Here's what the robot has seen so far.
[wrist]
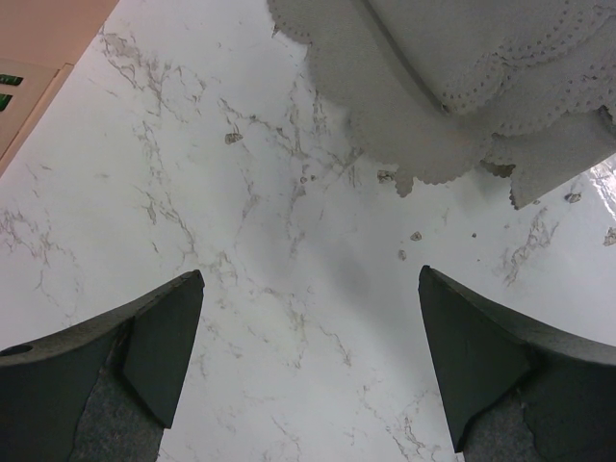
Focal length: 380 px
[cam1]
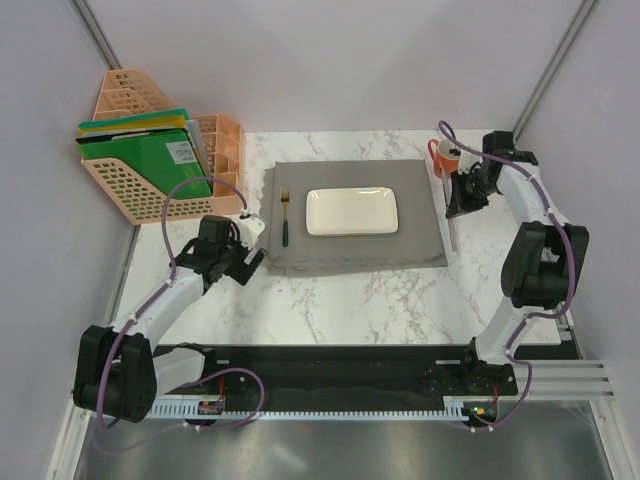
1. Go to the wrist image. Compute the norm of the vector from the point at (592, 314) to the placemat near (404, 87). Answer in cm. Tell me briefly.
Looks like 13.8cm.
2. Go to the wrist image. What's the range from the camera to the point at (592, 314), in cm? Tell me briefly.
17.6cm.
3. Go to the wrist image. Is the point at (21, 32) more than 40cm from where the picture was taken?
No.
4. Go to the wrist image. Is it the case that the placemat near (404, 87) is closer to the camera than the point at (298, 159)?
Yes.
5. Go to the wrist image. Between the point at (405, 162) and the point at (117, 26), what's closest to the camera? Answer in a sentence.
The point at (405, 162) is closer.
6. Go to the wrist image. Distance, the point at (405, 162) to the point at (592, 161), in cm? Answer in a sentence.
I get 7.3cm.
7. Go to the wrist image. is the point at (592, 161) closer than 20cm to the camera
Yes.
